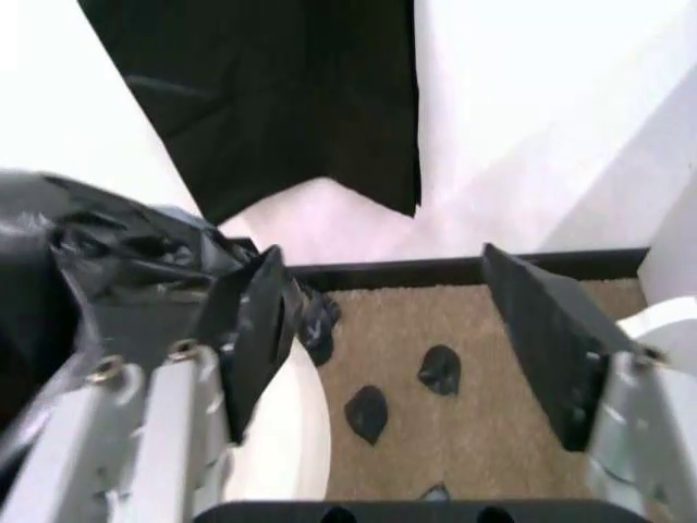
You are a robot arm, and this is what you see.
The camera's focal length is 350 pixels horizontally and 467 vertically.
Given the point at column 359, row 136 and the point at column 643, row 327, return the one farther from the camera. the point at column 643, row 327
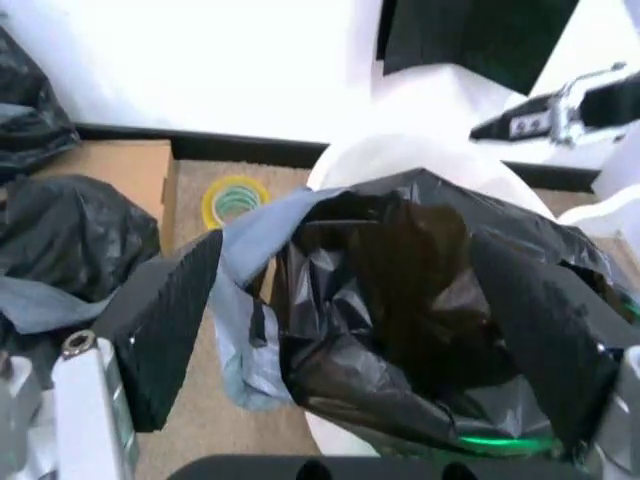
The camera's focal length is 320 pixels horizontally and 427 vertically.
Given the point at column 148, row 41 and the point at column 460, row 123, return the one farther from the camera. the point at column 460, row 123
